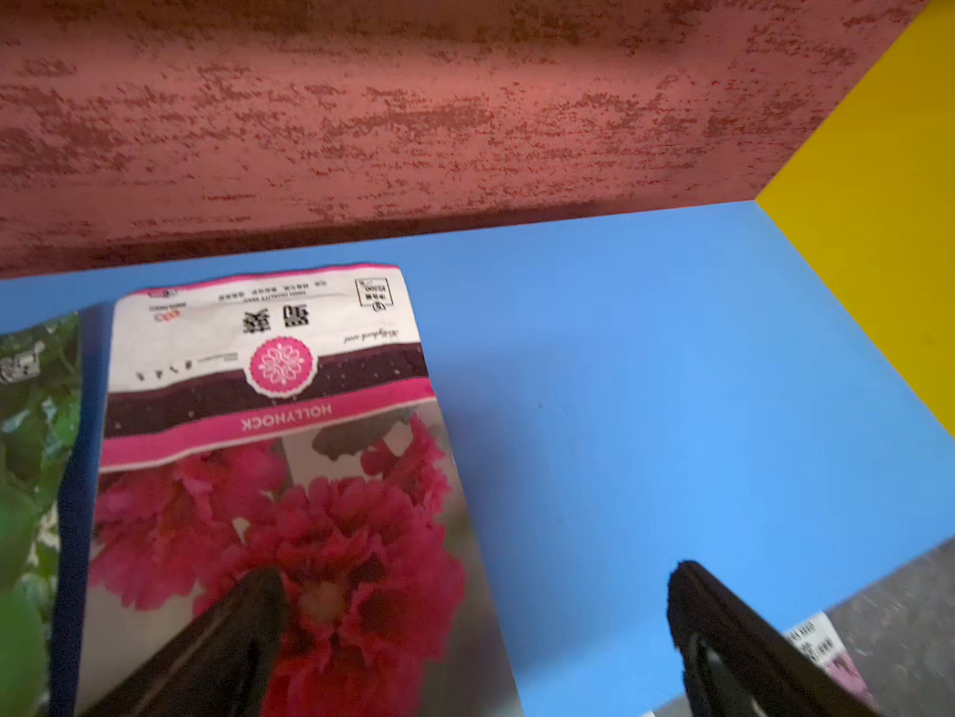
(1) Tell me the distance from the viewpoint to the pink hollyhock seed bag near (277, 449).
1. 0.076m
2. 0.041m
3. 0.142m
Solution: 3.
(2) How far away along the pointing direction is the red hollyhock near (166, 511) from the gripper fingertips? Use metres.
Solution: 0.029m
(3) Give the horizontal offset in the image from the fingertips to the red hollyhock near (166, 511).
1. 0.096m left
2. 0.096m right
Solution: 1.
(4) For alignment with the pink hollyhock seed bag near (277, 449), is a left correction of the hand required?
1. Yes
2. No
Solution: 1.
